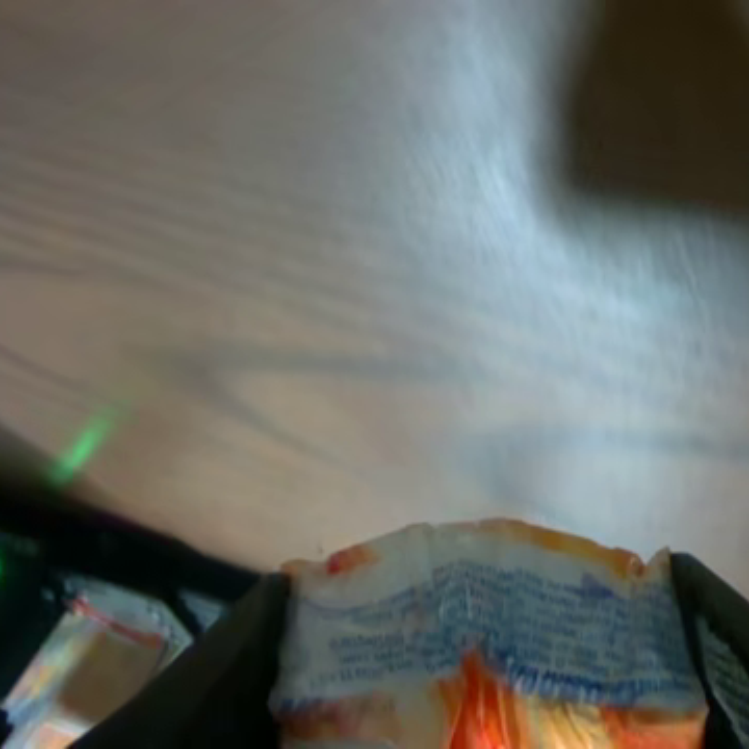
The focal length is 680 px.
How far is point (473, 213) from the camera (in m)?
0.137
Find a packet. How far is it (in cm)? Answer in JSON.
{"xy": [487, 635], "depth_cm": 7.8}
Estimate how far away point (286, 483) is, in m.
0.256
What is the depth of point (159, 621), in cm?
36.3
